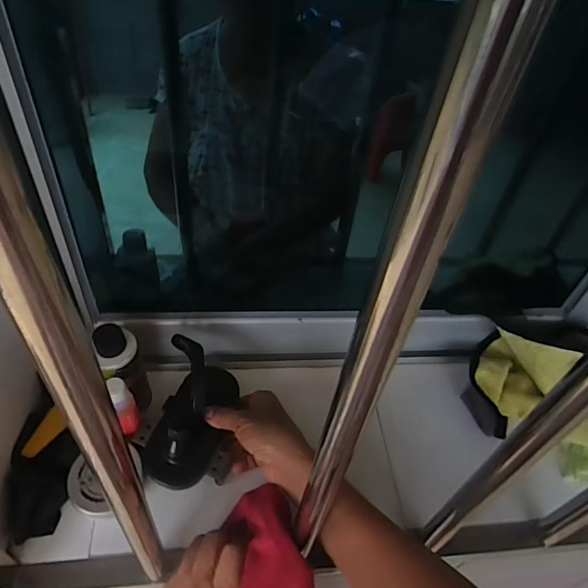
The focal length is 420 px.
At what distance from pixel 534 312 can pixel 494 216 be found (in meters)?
0.217

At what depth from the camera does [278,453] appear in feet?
1.206

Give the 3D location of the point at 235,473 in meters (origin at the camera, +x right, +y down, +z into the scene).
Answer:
(-0.058, 0.177, 0.418)

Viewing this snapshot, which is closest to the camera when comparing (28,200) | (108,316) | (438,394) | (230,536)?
(28,200)

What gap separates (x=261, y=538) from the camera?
0.341 metres

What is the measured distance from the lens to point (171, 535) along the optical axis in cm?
40.5

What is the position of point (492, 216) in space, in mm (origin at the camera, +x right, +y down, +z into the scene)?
(326, -129, 702)

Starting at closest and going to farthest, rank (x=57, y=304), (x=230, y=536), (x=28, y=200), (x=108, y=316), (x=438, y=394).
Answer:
(x=28, y=200)
(x=57, y=304)
(x=230, y=536)
(x=108, y=316)
(x=438, y=394)

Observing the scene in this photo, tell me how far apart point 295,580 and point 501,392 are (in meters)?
0.313

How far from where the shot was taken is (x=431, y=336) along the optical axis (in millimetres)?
562

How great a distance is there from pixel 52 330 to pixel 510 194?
27.15 inches

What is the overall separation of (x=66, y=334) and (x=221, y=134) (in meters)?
0.661

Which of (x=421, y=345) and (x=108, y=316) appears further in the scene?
(x=421, y=345)

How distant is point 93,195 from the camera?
574 mm

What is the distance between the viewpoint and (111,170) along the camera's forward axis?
82.21 inches

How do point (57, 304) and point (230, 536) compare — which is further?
point (230, 536)

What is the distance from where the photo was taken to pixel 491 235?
713 mm

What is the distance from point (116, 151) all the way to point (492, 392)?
7.370 feet

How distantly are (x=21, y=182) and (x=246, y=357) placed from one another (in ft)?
1.349

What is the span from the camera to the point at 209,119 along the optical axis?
2.415ft

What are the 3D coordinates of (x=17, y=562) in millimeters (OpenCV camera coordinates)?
(-240, 233, 360)

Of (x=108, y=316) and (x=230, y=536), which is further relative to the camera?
(x=108, y=316)

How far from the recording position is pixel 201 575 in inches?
13.27
